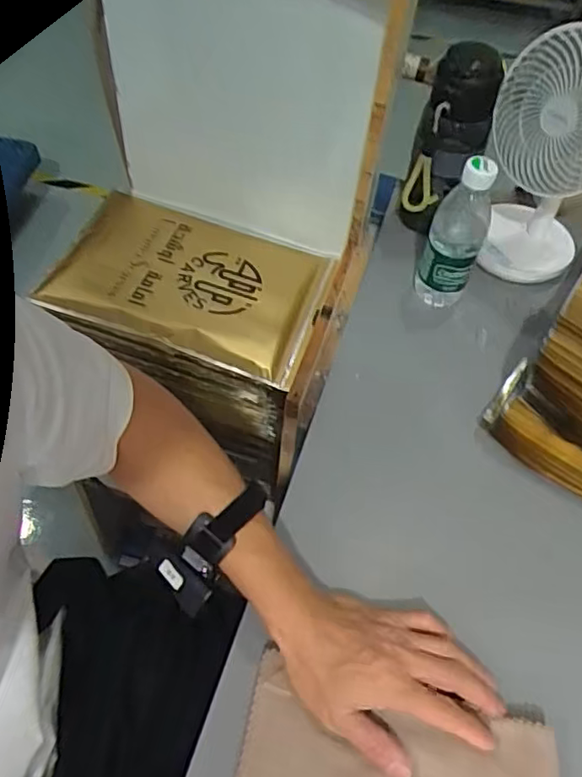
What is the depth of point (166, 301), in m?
0.789
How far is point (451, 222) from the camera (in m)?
0.641
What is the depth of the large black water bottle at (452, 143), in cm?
71.5
